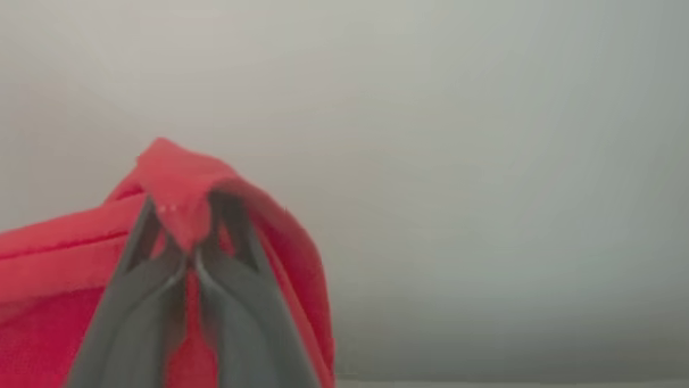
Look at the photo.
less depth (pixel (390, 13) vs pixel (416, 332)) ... pixel (390, 13)
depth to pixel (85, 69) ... 29cm
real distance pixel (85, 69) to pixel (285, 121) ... 12cm
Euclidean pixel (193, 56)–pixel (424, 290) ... 23cm
